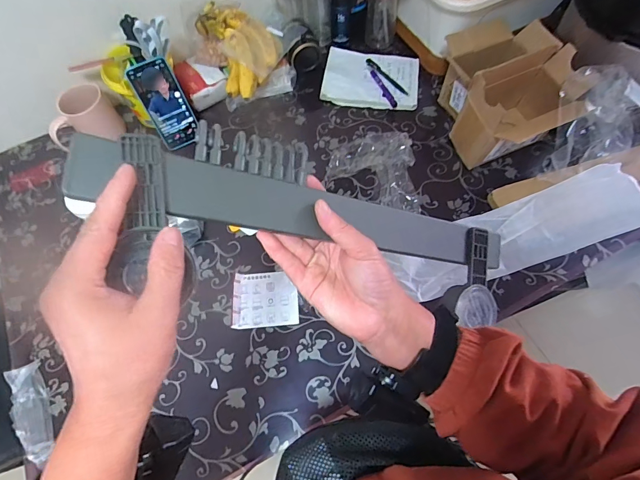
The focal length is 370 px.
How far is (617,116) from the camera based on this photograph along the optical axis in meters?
0.632

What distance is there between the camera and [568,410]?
0.281m

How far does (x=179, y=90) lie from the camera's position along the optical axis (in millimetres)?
736

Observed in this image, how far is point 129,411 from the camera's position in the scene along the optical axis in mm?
210

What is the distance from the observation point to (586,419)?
0.272m

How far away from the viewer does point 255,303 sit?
64.0 centimetres

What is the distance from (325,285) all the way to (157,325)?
0.139 m

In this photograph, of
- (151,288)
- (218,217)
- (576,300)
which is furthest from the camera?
(576,300)

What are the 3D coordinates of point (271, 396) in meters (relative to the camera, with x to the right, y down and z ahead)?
(-0.074, 0.243, 0.580)

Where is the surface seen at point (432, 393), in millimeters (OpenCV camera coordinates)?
(90, 123, 300)

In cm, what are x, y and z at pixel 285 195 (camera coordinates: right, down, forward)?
(-2.7, -3.5, 29.4)

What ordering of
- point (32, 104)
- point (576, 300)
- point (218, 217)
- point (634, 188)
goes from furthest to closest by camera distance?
1. point (576, 300)
2. point (32, 104)
3. point (634, 188)
4. point (218, 217)

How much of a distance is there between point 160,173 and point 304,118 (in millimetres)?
613

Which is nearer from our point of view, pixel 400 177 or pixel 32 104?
pixel 400 177

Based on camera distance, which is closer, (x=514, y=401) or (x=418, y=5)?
(x=514, y=401)

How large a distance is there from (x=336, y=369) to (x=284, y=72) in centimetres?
62.3

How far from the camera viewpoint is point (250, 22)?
78.6 centimetres

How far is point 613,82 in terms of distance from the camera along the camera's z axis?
0.613 metres

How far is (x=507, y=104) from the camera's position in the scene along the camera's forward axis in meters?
0.775

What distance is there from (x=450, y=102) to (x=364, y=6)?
29.7 centimetres

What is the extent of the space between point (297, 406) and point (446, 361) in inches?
13.65

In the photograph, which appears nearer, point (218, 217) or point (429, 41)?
point (218, 217)

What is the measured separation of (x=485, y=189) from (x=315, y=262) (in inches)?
20.36
